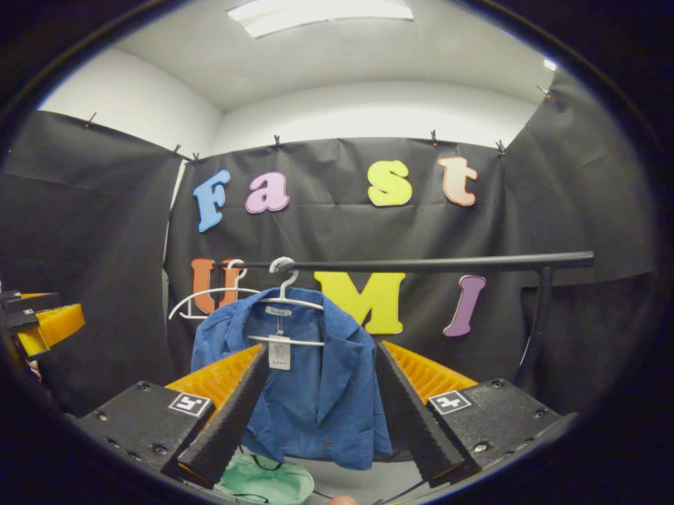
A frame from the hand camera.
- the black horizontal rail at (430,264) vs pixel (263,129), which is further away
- pixel (263,129)
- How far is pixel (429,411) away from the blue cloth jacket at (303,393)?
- 432 millimeters
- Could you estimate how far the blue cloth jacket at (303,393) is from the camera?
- 389 millimeters
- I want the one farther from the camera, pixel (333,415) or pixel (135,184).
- pixel (135,184)
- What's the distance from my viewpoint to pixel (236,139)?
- 1565 millimeters
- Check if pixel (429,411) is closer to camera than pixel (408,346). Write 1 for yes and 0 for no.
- 1
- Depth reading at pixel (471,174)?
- 920 millimeters
